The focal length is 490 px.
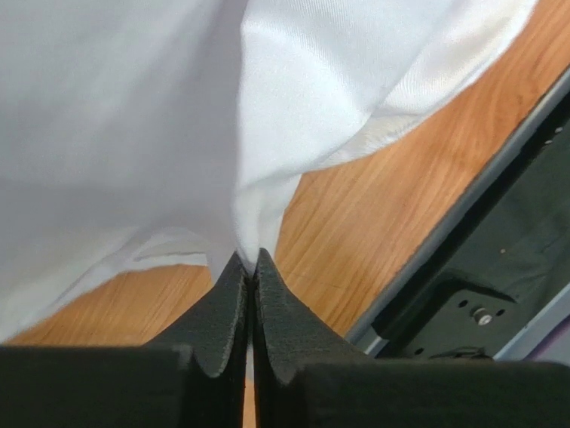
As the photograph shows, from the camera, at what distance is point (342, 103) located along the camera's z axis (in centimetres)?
15.9

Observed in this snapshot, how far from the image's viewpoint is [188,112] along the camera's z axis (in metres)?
0.158

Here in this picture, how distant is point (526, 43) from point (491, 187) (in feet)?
0.253

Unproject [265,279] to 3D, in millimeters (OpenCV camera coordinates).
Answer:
(-5, 15, 116)

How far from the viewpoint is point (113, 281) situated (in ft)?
0.628

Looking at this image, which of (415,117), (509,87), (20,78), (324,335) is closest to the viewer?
(324,335)

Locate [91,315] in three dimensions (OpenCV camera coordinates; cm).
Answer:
(-8.0, 4.2, 19.8)

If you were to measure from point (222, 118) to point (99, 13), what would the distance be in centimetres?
4.8

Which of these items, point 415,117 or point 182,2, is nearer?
point 182,2

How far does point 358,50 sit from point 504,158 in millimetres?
124

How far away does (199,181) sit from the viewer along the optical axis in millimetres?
172

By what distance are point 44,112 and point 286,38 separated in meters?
0.076

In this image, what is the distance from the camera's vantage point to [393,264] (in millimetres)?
256

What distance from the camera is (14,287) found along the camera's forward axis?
0.176m

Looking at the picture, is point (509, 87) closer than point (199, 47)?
No

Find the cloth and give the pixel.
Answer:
(105, 93)

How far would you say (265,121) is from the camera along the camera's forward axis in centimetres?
15.4

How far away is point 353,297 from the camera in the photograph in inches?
10.22
